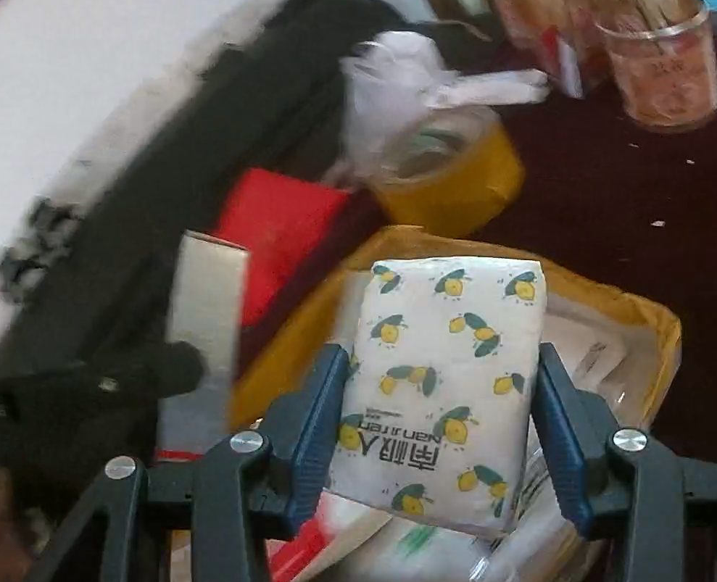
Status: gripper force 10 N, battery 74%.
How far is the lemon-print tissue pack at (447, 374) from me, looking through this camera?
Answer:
0.104 metres from the camera.
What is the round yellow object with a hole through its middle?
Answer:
A roll of tape
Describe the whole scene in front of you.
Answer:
Your two dark jaws are on either side of a white packet printed with lemons and green leaves, with an open yellow-edged container holding other packaged items beneath it. Around it on the dark surface are a roll of yellow tape, a crumpled white plastic bag, something flat and red, and a pale upright box. A clear container with a reddish-orange lower part stands at the top right, and part of another dark device reaches in from the left.
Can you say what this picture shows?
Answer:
A two-jawed gripper is around a white packet with a lemon print, above an open yellow-edged container on a dark surface.
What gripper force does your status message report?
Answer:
The reported gripper force is 10 N.
